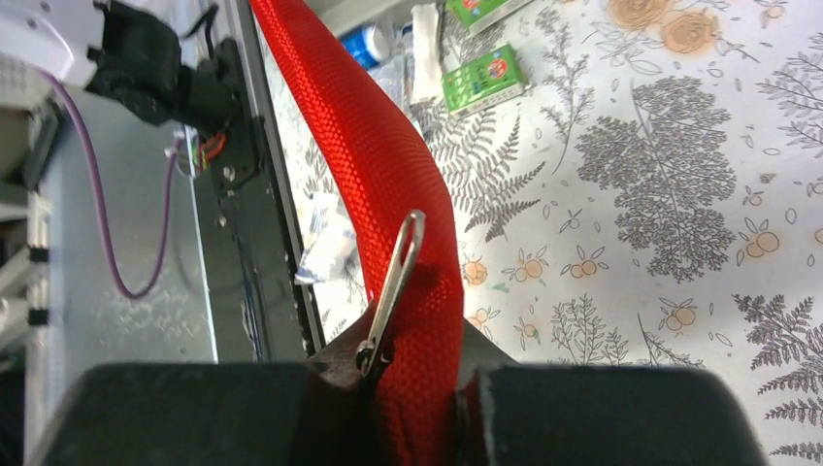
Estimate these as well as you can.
Input: I'm about to grab the green box at (x=487, y=82). How wide is it?
Output: 3.8 cm.
Input: How long is the green box at (x=487, y=82) at its longest point?
Output: 5.9 cm.
Input: Distance of the green box at (x=487, y=82) from the lens?
Output: 31.6 cm.
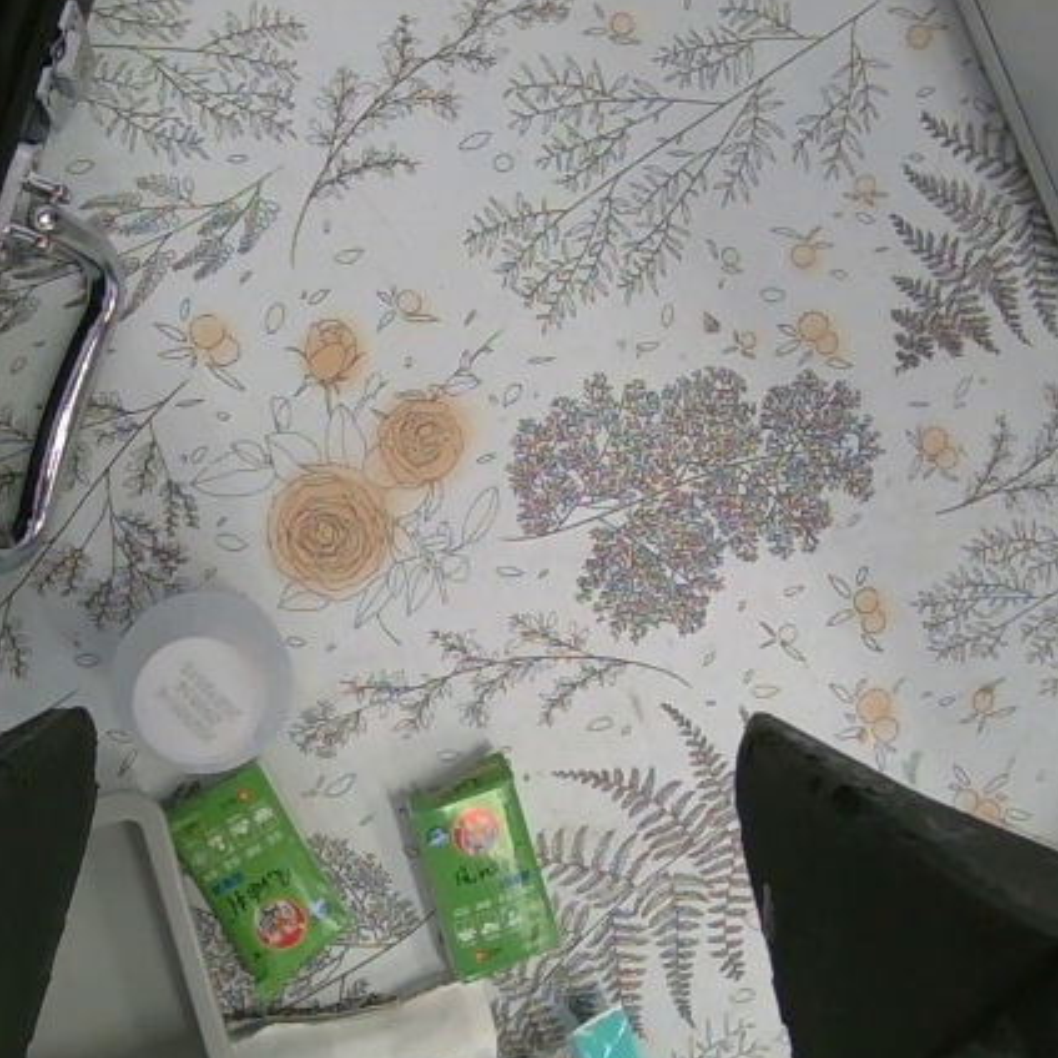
Input: Distance of the green box at (x=485, y=887) from the lens?
Output: 33.3 cm.
